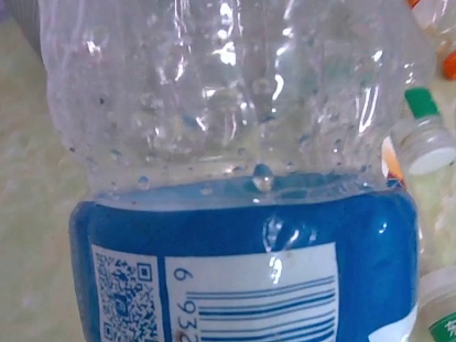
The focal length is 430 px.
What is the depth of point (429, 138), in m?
0.322
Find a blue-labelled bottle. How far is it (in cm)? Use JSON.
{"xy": [242, 234], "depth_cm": 5.2}
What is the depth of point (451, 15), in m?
0.380
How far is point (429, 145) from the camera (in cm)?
32.2
